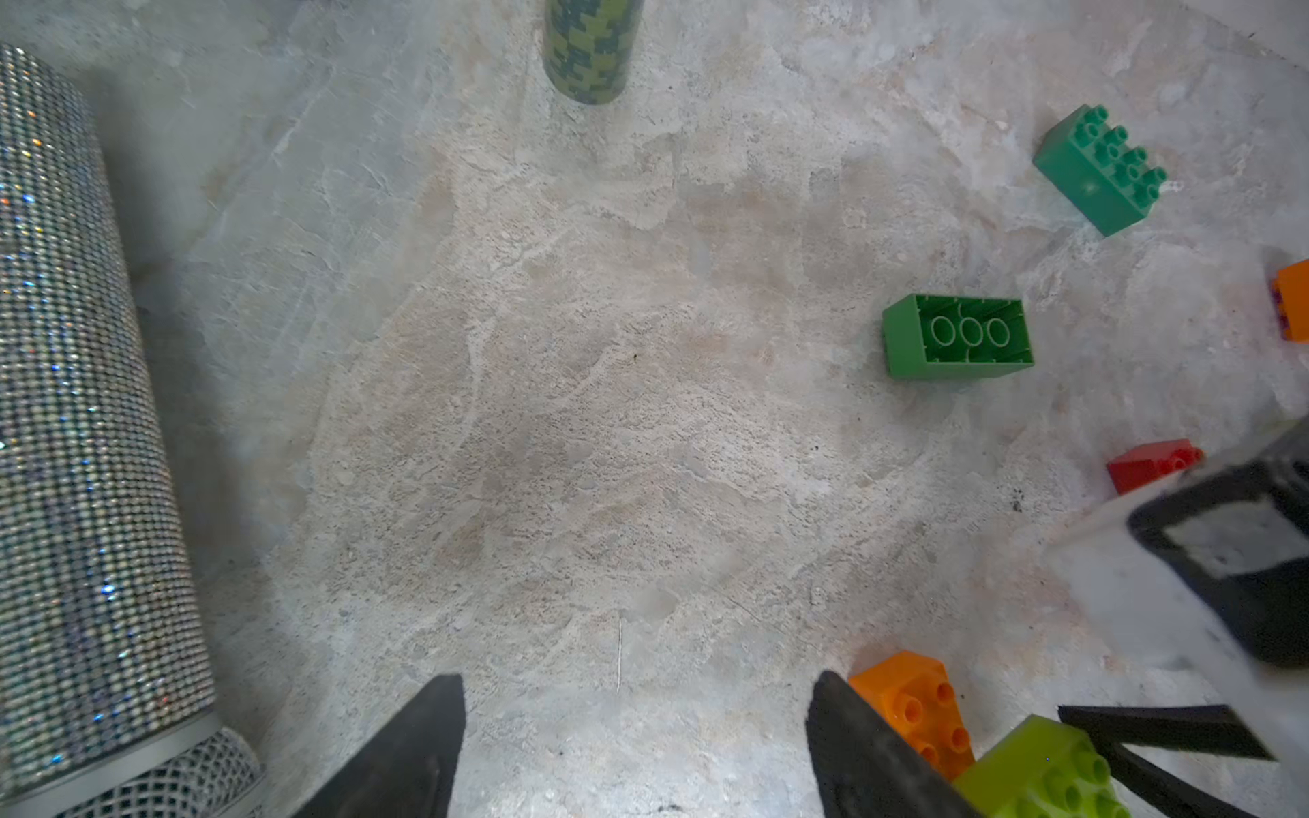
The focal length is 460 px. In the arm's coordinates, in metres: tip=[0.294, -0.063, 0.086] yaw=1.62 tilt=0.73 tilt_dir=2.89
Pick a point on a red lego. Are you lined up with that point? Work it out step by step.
Red lego: pixel (1161, 458)
Where the gripper would land if it went straight down: (586, 623)
Error right in the image: about 0.279 m
Error up in the image: about 0.062 m
Image right, in the arm's axes = (cos(yaw), sin(yaw)) = (cos(1.62), sin(1.62)) = (-0.049, 0.999)
Image up, in the arm's axes = (-sin(yaw), cos(yaw)) = (-0.999, -0.049)
Move = error right * image right + error up * image up = 0.279 * (-0.049, 0.999) + 0.062 * (-0.999, -0.049) = (-0.076, 0.276) m
New position = tip + move = (0.294, -0.063) + (-0.076, 0.276) = (0.218, 0.213) m
Length of the move = sqrt((-0.076)^2 + 0.276^2) = 0.286 m
Lined up (within 0.02 m)? 0.286 >= 0.02, so no
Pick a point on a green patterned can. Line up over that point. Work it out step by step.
Green patterned can: pixel (588, 26)
Where the gripper would land if it went straight down: (586, 623)
Error right in the image: about -0.007 m
Error up in the image: about 0.206 m
Image right, in the arm's axes = (cos(yaw), sin(yaw)) = (cos(1.62), sin(1.62)) = (-0.049, 0.999)
Image up, in the arm's axes = (-sin(yaw), cos(yaw)) = (-0.999, -0.049)
Move = error right * image right + error up * image up = -0.007 * (-0.049, 0.999) + 0.206 * (-0.999, -0.049) = (-0.205, -0.017) m
New position = tip + move = (0.294, -0.063) + (-0.205, -0.017) = (0.089, -0.080) m
Length of the move = sqrt((-0.205)^2 + (-0.017)^2) = 0.206 m
Lined up to begin with (within 0.02 m)? 0.206 >= 0.02, so no
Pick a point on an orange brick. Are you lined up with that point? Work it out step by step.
Orange brick: pixel (907, 688)
Where the gripper would land if it went straight down: (586, 623)
Error right in the image: about 0.119 m
Error up in the image: about -0.024 m
Image right, in the arm's axes = (cos(yaw), sin(yaw)) = (cos(1.62), sin(1.62)) = (-0.049, 0.999)
Image up, in the arm's axes = (-sin(yaw), cos(yaw)) = (-0.999, -0.049)
Move = error right * image right + error up * image up = 0.119 * (-0.049, 0.999) + (-0.024) * (-0.999, -0.049) = (0.018, 0.120) m
New position = tip + move = (0.294, -0.063) + (0.018, 0.120) = (0.312, 0.057) m
Length of the move = sqrt(0.018^2 + 0.120^2) = 0.121 m
Lined up (within 0.02 m)? 0.121 >= 0.02, so no
